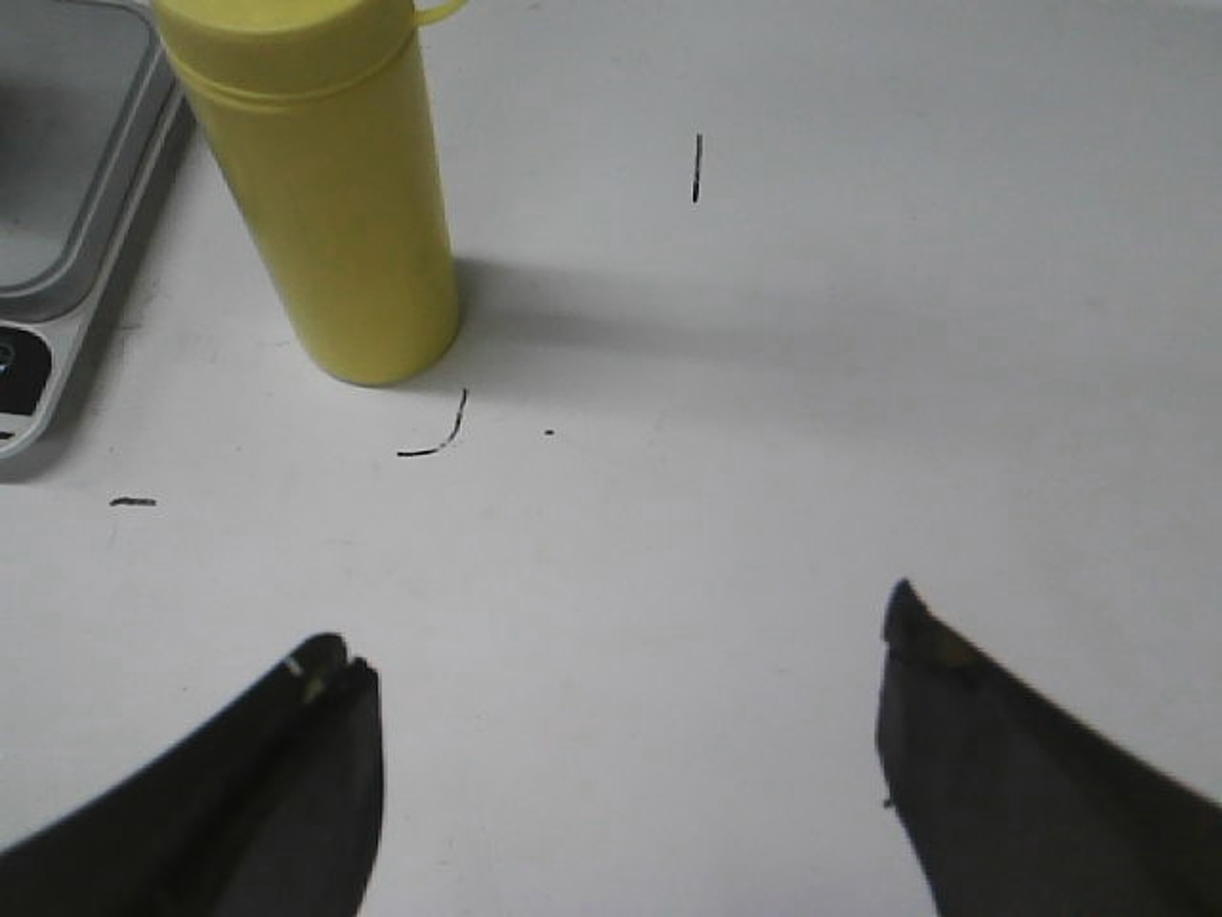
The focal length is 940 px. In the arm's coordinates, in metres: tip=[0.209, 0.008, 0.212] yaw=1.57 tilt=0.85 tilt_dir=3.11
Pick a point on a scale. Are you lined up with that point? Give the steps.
Scale: pixel (90, 96)
Spot straight below the gripper: (604, 846)
Gap right in the image ≈ -0.197 m
Gap up in the image ≈ 0.263 m
Image right, in the arm's axes = (cos(yaw), sin(yaw)) = (cos(1.57), sin(1.57)) = (0.001, 1.000)
Image up, in the arm's axes = (-sin(yaw), cos(yaw)) = (-1.000, 0.001)
Move = gap right * image right + gap up * image up = -0.197 * (0.001, 1.000) + 0.263 * (-1.000, 0.001) = (-0.263, -0.197) m
Goal = tip + move = (0.209, 0.008) + (-0.263, -0.197) = (-0.054, -0.189) m
Length of the move = sqrt((-0.263)^2 + (-0.197)^2) = 0.329 m
Lined up (within 0.02 m)? 0.329 >= 0.02, so no
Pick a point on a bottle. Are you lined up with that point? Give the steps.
Bottle: pixel (308, 96)
Spot straight below the gripper: (604, 846)
Gap right in the image ≈ -0.074 m
Gap up in the image ≈ 0.157 m
Image right, in the arm's axes = (cos(yaw), sin(yaw)) = (cos(1.57), sin(1.57)) = (0.001, 1.000)
Image up, in the arm's axes = (-sin(yaw), cos(yaw)) = (-1.000, 0.001)
Move = gap right * image right + gap up * image up = -0.074 * (0.001, 1.000) + 0.157 * (-1.000, 0.001) = (-0.157, -0.074) m
Goal = tip + move = (0.209, 0.008) + (-0.157, -0.074) = (0.052, -0.066) m
Length of the move = sqrt((-0.157)^2 + (-0.074)^2) = 0.174 m
Lined up (within 0.02 m)? 0.174 >= 0.02, so no
